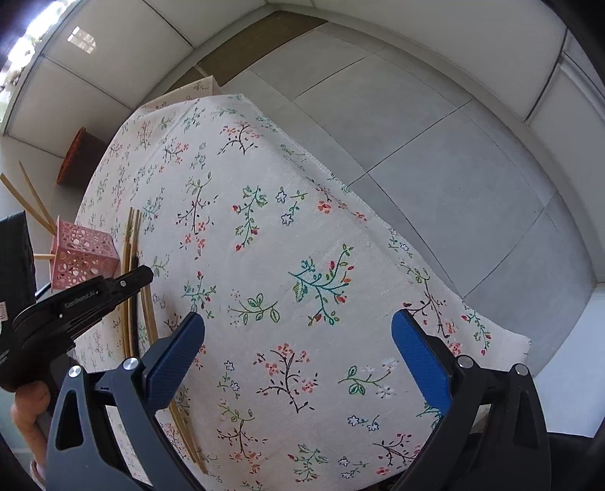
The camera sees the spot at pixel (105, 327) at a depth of 257 millimetres.
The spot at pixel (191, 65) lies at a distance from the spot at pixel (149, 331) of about 1171 millimetres.
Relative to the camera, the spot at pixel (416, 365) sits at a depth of 82 millimetres.
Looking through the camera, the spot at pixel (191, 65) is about 758 millimetres away.
